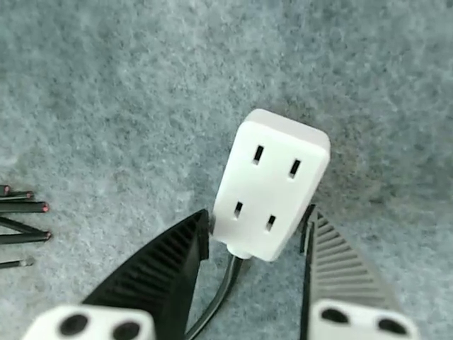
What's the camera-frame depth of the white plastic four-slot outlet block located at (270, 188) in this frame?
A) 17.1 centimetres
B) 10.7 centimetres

B

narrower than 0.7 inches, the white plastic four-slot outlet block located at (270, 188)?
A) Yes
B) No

B

